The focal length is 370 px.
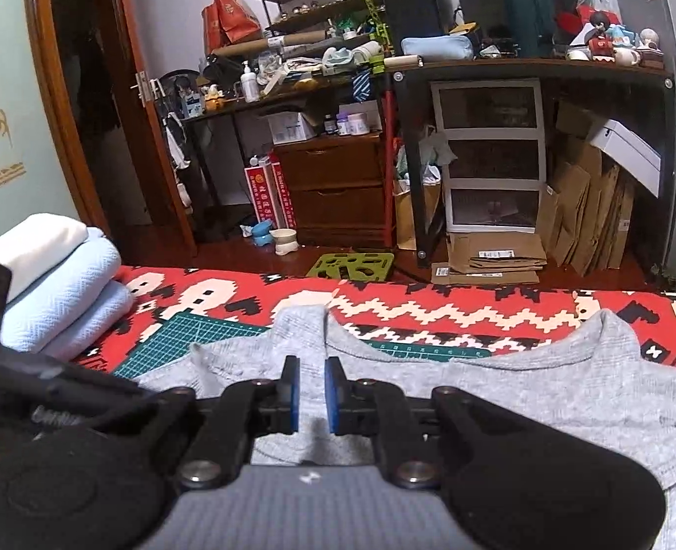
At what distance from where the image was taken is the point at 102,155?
2507 mm

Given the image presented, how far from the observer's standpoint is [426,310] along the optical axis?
308mm

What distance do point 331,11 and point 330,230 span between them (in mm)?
1043

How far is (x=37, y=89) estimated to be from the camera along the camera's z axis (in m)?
1.015

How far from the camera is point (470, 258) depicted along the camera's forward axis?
1.304 meters

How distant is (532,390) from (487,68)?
3.623 ft

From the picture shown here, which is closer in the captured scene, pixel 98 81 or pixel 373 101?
pixel 373 101

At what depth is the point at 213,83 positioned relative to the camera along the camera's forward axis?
1656 mm

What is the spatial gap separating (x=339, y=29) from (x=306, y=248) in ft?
3.474

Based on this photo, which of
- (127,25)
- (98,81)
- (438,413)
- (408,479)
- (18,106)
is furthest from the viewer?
(98,81)

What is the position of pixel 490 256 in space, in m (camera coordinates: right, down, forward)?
(0.564, -0.067, 1.271)

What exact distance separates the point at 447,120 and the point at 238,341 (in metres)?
1.413

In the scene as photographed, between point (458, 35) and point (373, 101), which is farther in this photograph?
point (373, 101)

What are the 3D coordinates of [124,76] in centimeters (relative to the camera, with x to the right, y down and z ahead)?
(-147.6, -141.4, 199.2)

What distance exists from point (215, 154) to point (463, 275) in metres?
1.718

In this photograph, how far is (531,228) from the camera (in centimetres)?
141.6

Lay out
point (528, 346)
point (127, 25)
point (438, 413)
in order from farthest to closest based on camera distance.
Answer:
1. point (127, 25)
2. point (528, 346)
3. point (438, 413)

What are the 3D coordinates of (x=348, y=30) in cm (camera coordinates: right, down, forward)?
(7.0, -110.5, 140.6)

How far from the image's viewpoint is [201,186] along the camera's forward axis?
198.9 cm

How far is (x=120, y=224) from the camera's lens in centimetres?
271.6

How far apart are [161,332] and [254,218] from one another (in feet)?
5.966

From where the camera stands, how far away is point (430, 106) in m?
1.404

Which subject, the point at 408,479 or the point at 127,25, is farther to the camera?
the point at 127,25
